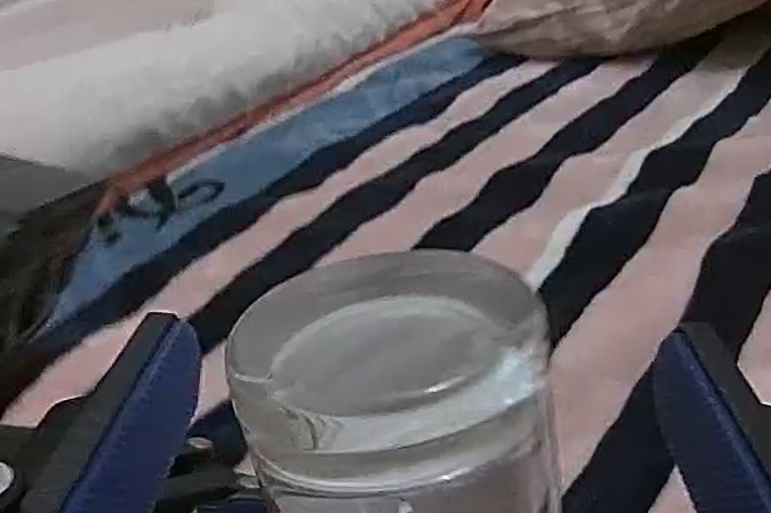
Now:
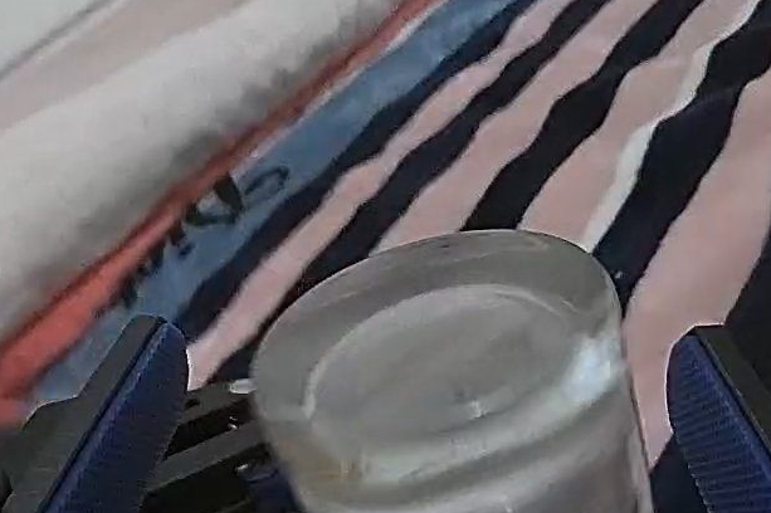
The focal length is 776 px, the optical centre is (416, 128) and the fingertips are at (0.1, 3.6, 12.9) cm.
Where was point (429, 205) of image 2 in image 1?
[365, 240]
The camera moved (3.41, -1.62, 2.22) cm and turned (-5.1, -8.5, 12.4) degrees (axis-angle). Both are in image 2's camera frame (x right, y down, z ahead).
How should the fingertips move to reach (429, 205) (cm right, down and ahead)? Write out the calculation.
Match in image 1: (365, 240)
Lens distortion: small
Corrected for the turn = (365, 240) rotated by (5.1, 8.5, -12.4) degrees = (497, 167)
Parallax in x = 497 - 429 = 68 px
Pixels from centre = 497 - 416 = 81 px
Depth = (focal length * move right - pixels from centre * move ahead) / parallax = (776 * 3.41 - 81 * 2.22) / 68 = (2646.16 - 179.82) / 68 = 2466.34 / 68 = 36.3 cm
Right of the camera = (x - centre x) * depth / focal length = (429 - 416) * 36.3 / 776 = 0.6 cm
Down from the camera = (y - centre y) * depth / focal length = (205 - 128) * 36.3 / 776 = 3.6 cm
From the fingertips = (right, down, depth) - fingertips = (0.6, 3.6, 36.3) - (0.1, 3.6, 12.9) = (0.5, 0.0, 23.4) cm
Between the fingers? no
